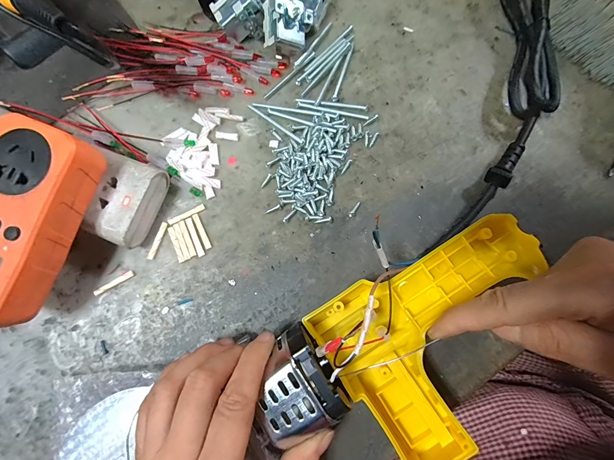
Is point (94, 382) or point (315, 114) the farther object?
point (315, 114)

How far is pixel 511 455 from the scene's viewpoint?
249mm

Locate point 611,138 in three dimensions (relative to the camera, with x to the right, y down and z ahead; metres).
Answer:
(0.253, -0.076, 0.248)

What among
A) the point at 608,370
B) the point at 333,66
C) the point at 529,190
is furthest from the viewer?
the point at 333,66

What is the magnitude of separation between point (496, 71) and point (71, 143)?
0.336 meters

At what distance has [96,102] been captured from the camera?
0.862ft

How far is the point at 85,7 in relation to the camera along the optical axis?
11.18 inches

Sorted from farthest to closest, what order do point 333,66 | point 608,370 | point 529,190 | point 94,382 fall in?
point 333,66, point 529,190, point 94,382, point 608,370

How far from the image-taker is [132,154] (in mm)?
250

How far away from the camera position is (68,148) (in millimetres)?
185

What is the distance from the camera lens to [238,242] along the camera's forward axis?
234mm

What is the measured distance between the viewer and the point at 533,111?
0.241 m

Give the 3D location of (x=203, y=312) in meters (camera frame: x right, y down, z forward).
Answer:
(-0.078, 0.062, 0.223)

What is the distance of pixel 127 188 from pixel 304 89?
165 mm

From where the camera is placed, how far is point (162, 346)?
21.8 cm

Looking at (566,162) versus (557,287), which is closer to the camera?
(557,287)

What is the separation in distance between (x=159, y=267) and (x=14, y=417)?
13.8 centimetres

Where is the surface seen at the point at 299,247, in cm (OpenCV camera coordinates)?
(-0.6, 1.4, 23.2)

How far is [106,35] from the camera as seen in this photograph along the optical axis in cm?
27.7

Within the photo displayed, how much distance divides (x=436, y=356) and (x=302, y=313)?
3.94 inches

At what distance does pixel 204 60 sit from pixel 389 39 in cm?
16.9

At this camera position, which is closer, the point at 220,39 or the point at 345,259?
the point at 345,259

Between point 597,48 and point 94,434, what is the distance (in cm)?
47.3
